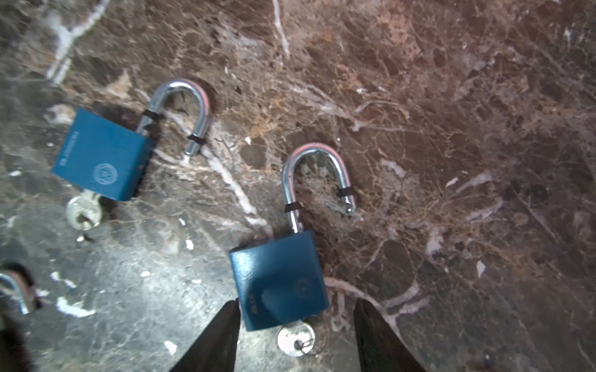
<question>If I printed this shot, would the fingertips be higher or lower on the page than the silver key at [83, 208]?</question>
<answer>Lower</answer>
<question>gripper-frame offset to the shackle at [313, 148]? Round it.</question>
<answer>Right: 1 cm, then up: 6 cm, then forward: 5 cm</answer>
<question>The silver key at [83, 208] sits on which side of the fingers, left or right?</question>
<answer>Left</answer>
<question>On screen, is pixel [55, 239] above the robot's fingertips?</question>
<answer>Yes</answer>
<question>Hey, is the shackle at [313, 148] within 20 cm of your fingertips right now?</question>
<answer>Yes</answer>
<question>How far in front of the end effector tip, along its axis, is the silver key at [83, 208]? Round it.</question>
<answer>3 cm</answer>
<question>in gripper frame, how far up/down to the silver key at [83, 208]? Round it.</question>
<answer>Up: 3 cm</answer>
